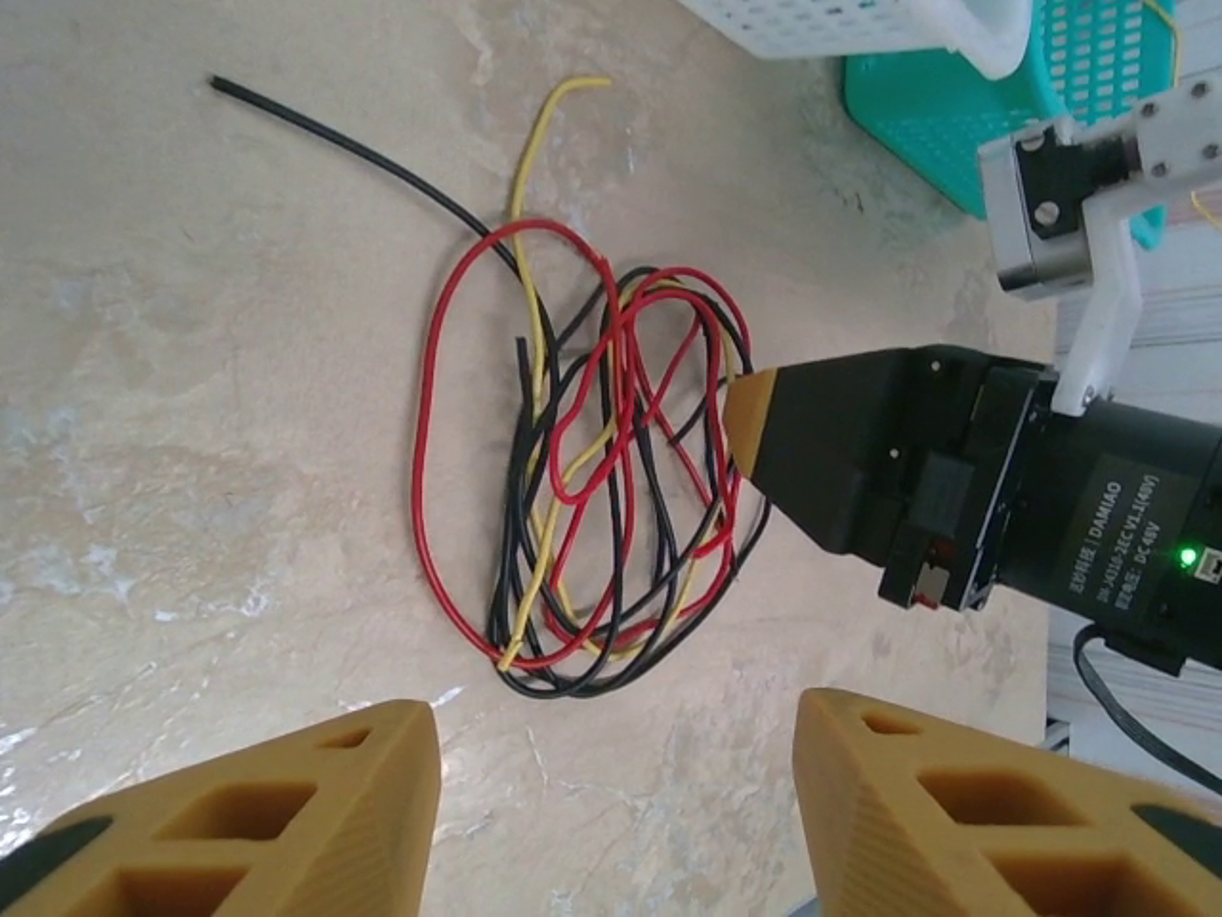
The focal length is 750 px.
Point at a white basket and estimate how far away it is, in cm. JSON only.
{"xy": [986, 29], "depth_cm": 26.4}
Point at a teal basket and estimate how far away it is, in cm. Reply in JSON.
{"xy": [1096, 52], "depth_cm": 49.7}
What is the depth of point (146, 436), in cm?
17.7
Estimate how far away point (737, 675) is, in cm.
34.1
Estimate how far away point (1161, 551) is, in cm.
16.9
